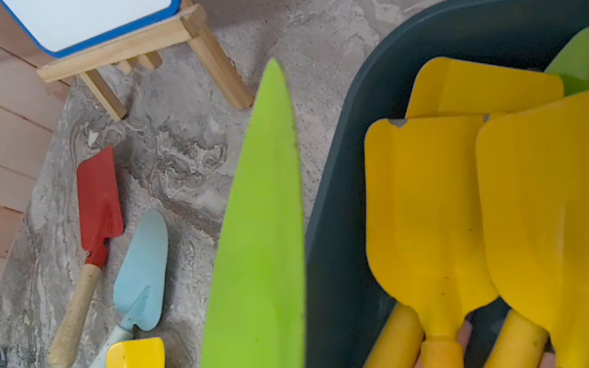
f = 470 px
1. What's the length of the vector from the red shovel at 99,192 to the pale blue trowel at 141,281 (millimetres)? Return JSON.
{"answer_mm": 123}
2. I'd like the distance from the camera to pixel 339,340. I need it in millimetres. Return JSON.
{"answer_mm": 236}
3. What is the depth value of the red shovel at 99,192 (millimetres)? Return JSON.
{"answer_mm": 461}
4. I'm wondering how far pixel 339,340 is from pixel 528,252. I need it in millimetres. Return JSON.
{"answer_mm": 96}
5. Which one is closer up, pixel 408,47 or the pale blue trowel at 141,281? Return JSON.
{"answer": "pixel 408,47"}
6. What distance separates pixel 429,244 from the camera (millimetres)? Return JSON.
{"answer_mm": 216}
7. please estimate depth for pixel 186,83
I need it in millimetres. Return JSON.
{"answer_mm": 445}
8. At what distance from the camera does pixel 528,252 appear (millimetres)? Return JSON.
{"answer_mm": 193}
